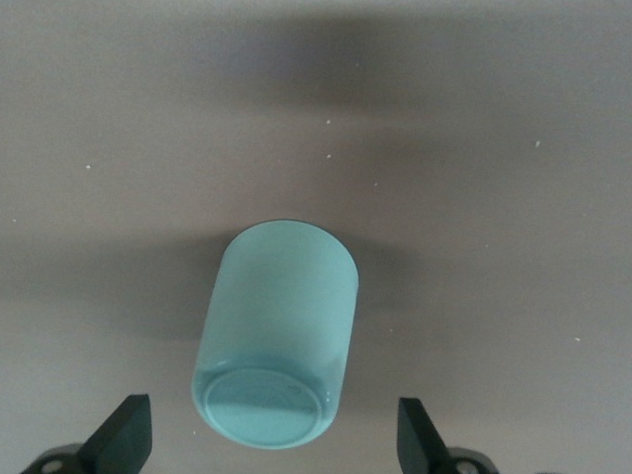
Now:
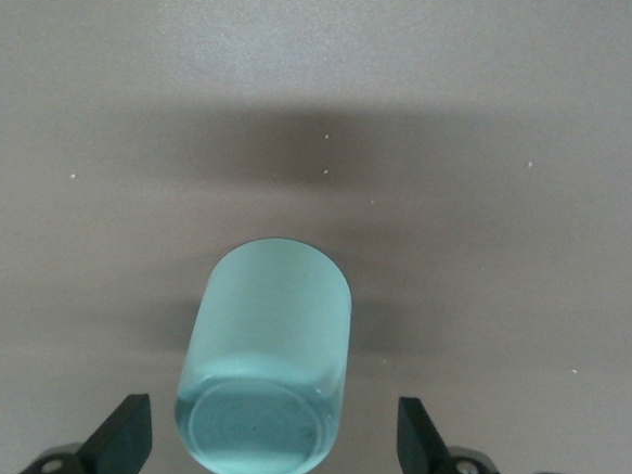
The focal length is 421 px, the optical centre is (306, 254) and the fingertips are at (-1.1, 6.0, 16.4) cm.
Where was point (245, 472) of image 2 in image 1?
[256, 439]
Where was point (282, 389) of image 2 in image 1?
[286, 378]
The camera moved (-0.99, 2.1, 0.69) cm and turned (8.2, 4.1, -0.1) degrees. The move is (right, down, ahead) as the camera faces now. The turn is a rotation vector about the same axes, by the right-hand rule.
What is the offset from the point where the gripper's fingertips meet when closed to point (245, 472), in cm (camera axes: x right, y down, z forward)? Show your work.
In image 1: (256, 439)
Lens distortion: small
Corrected for the turn = (256, 439) rotated by (-8.2, -4.1, 0.1) degrees = (219, 519)
Shift in y = 519 - 472 = 47 px
Pixels from centre = 519 - 254 = 265 px
Depth = (focal length × move down - pixels from centre × move ahead) / shift = (421 × 2.1 - 265 × 0.69) / 47 = (884.1 - 182.85) / 47 = 701.25 / 47 = 14.9 cm
Right of the camera = (x - centre x) × depth / focal length = (245 - 306) × 14.9 / 421 = -2.2 cm
Down from the camera = (y - centre y) × depth / focal length = (472 - 254) × 14.9 / 421 = 7.7 cm
Offset = (right, down, depth) - fingertips = (-2.2, 7.7, 14.9) - (-1.1, 6.0, 16.4) = (-1.1, 1.7, -1.5) cm
Would the fingertips close on that exact spot? maybe
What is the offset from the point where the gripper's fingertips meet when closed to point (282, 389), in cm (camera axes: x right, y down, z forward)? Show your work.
In image 1: (286, 378)
Lens distortion: small
Corrected for the turn = (286, 378) rotated by (-8.2, -4.1, 0.1) degrees = (253, 448)
Shift in y = 448 - 389 = 59 px
Pixels from centre = 448 - 254 = 194 px
Depth = (focal length × move down - pixels from centre × move ahead) / shift = (421 × 2.1 - 194 × 0.69) / 59 = (884.1 - 133.86) / 59 = 750.24 / 59 = 12.7 cm
Right of the camera = (x - centre x) × depth / focal length = (282 - 306) × 12.7 / 421 = -0.7 cm
Down from the camera = (y - centre y) × depth / focal length = (389 - 254) × 12.7 / 421 = 4.1 cm
Offset = (right, down, depth) - fingertips = (-0.7, 4.1, 12.7) - (-1.1, 6.0, 16.4) = (0.4, -1.9, -3.7) cm
Would the fingertips close on that exact spot? no
